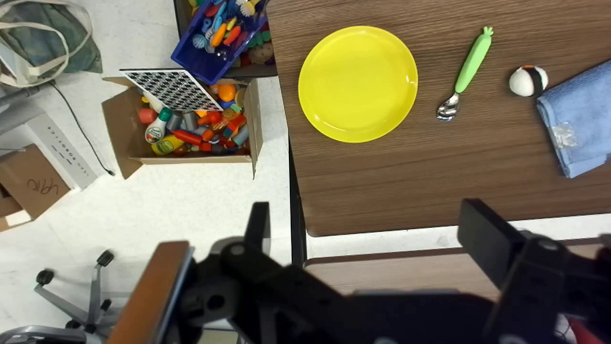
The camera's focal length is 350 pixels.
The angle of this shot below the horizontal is 61°.
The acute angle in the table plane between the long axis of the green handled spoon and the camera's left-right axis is 73°.
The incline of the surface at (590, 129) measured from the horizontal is 1°.
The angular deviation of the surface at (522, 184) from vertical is 90°.
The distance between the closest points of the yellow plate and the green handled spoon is 1.8 inches.
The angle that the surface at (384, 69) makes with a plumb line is 89°.
